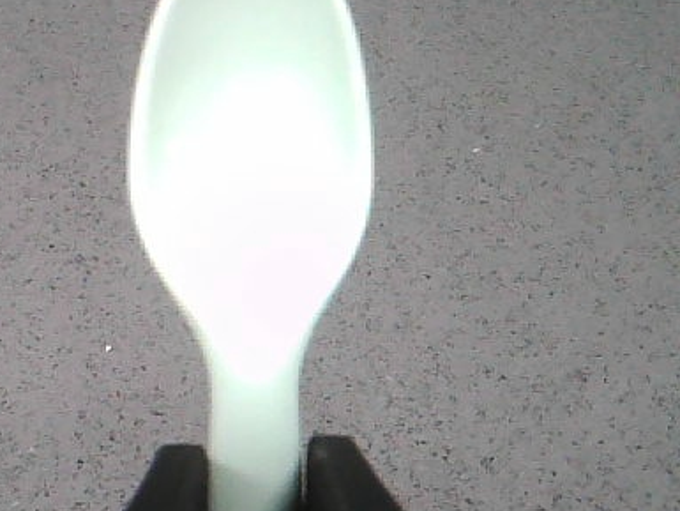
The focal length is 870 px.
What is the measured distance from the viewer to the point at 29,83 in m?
0.508

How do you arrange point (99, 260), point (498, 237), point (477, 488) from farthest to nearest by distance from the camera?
point (498, 237), point (99, 260), point (477, 488)

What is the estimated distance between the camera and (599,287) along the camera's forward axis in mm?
503

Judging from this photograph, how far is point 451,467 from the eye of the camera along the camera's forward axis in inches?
16.57

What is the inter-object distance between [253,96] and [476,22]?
530mm

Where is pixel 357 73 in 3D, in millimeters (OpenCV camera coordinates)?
(2, -24, 119)

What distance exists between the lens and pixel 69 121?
0.498 m

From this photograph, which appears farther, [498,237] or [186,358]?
[498,237]

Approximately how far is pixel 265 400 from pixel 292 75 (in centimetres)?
4.4

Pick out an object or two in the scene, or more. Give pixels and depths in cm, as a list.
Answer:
- mint-green spoon [255, 195]: 12.0 cm
- grey table [587, 336]: 48.1 cm

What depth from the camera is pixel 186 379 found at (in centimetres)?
41.8

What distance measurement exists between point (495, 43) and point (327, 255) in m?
0.524

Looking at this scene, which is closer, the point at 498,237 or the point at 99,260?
the point at 99,260

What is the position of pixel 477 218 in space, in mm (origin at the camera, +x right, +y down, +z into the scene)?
(79, -21, 516)

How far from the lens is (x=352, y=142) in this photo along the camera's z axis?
12.0 centimetres

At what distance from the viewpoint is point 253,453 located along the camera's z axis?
0.365 feet

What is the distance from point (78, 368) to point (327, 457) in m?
0.327

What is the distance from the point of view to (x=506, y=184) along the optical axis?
1.758 feet
